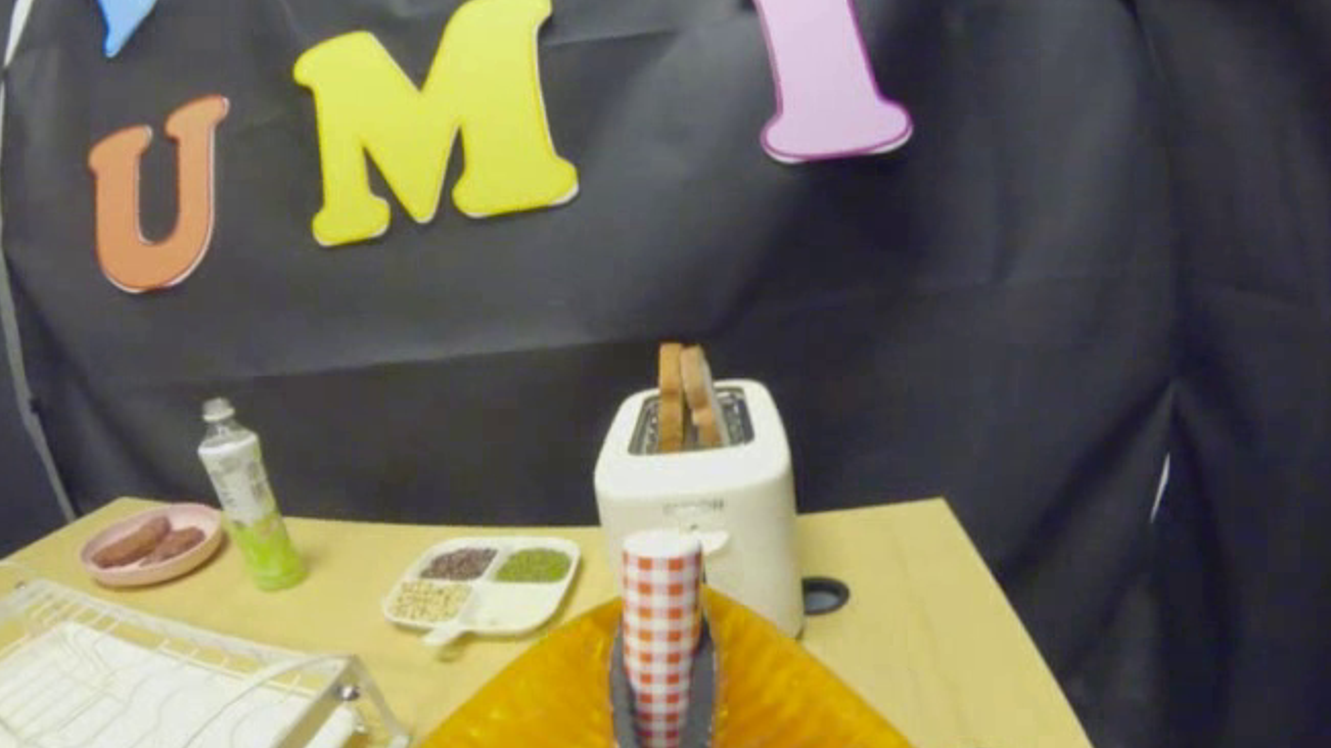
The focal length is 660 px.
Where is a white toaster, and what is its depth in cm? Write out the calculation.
Pixel: (714, 493)
Edge pixels: (602, 521), (793, 506)
Size in pixels = √((793 − 602)² + (521 − 506)²) = 192 px
Physical size ≈ 11.2 cm
Depth = focal length × physical size / size in pixels = 660 × 11.2 / 192 = 38.5 cm
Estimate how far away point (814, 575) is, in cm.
50.3
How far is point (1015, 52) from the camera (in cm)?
60.9
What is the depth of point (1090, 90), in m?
0.60
